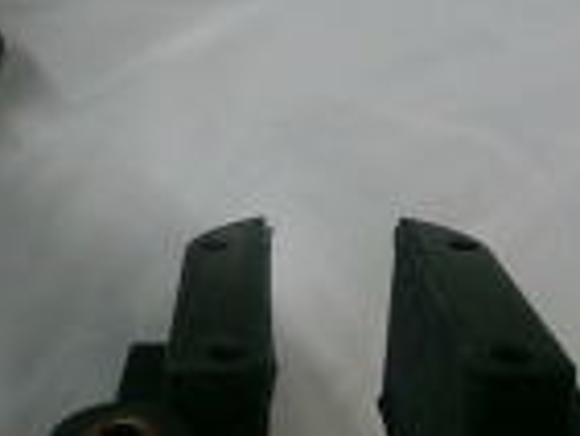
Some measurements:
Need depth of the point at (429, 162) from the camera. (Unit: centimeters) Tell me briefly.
The z-distance from the camera to the point at (429, 162) is 22 cm.
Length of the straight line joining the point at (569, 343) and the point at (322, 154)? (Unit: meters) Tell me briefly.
The distance from the point at (569, 343) to the point at (322, 154) is 0.08 m.
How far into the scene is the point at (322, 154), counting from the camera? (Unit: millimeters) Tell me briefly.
In camera coordinates, the point at (322, 154) has a depth of 227 mm.
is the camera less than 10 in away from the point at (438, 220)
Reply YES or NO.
YES
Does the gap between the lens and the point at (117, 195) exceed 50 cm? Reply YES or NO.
NO
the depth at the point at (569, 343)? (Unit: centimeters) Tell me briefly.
Seen from the camera, the point at (569, 343) lies at a depth of 18 cm.
